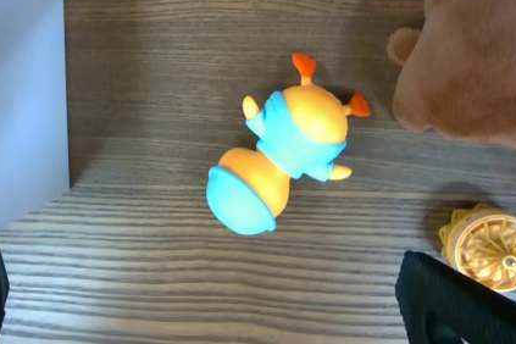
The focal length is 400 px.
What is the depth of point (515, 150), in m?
0.26
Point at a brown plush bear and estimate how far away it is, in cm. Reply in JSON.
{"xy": [497, 86], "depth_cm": 18.3}
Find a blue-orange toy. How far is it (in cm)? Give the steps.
Pixel: (299, 125)
Endpoints: (214, 212), (338, 100)
Apparent span = sqrt((338 - 214)^2 + (212 - 100)^2) = 167 px
Real span ≈ 10.1 cm
Distance from the camera = focal length * real span / apparent span = 400 * 10.1 / 167 = 24.2 cm
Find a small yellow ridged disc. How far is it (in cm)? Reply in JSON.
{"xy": [492, 244], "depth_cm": 24.1}
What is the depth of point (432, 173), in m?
0.27
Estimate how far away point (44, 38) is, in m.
0.26
